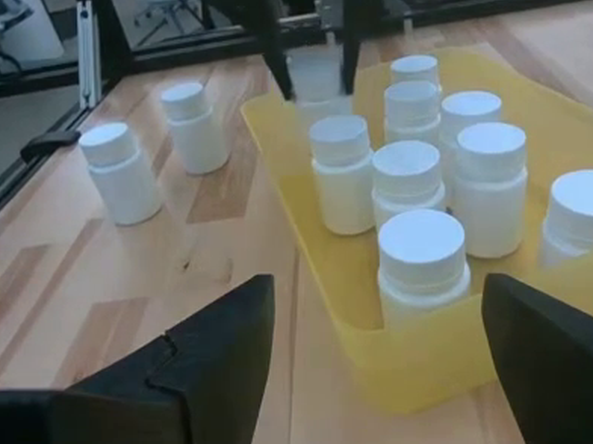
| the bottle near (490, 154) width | 37 millimeters |
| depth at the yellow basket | 194 millimeters |
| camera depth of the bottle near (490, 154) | 250 millimeters |
